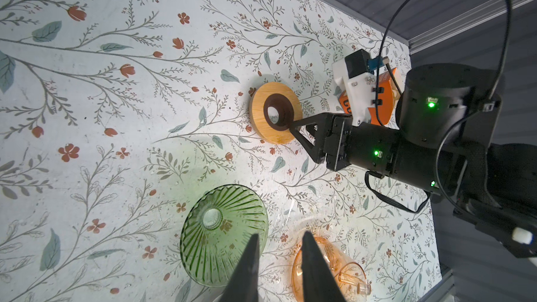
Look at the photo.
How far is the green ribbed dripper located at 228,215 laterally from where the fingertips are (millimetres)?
left by 72 mm
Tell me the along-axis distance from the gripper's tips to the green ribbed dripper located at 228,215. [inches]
5.6 in
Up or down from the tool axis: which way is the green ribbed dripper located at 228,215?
down
